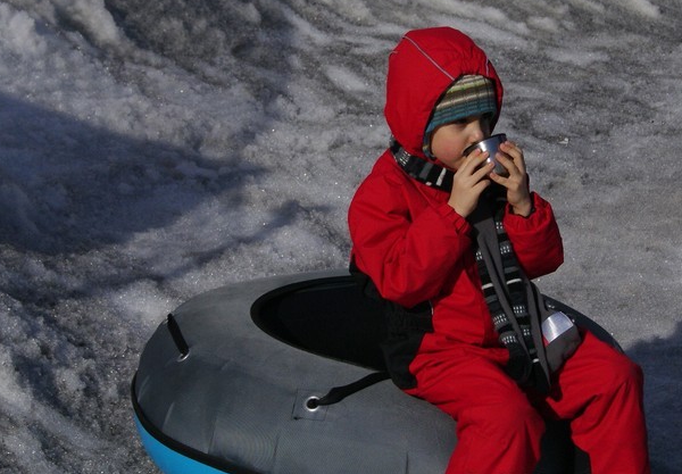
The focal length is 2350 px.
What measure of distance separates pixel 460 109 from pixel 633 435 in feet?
3.14

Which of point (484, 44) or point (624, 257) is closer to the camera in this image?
point (624, 257)

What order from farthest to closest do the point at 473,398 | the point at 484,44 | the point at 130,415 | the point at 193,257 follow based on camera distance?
the point at 484,44 → the point at 193,257 → the point at 130,415 → the point at 473,398

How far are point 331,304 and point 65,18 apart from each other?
250 inches

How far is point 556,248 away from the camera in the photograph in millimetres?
6438

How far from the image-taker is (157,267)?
1005cm

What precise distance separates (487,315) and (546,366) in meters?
0.25

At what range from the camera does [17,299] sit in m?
8.94

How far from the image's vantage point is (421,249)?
5.94 m

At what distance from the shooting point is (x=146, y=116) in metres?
12.3

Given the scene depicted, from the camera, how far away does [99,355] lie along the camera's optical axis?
8.55m

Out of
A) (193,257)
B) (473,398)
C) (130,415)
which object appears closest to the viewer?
(473,398)

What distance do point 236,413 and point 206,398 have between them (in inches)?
7.3

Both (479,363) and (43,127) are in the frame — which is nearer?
(479,363)

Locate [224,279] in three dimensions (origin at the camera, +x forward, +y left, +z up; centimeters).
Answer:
(991, 49, -18)

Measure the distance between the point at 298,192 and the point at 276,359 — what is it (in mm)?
5230

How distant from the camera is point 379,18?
1612 centimetres

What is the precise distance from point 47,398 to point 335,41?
7.61 meters

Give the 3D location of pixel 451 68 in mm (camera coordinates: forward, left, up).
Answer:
(6086, -287, 436)

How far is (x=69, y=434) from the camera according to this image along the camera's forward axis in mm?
7654

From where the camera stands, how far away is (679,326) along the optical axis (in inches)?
371

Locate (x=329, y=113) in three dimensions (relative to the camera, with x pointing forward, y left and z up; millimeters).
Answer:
(13410, 68, 708)

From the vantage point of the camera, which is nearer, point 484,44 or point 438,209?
point 438,209
